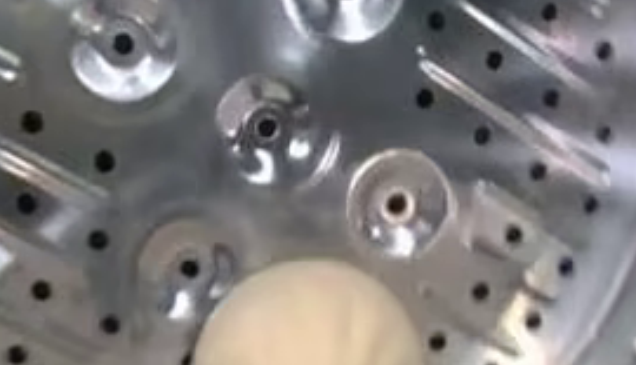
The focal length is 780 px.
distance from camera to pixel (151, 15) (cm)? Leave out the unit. 24.0
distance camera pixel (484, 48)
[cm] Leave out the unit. 27.0
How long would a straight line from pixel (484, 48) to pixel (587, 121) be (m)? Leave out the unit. 0.047
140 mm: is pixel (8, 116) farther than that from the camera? Yes.
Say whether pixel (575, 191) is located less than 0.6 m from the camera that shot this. Yes.
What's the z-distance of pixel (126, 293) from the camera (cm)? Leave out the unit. 24.9
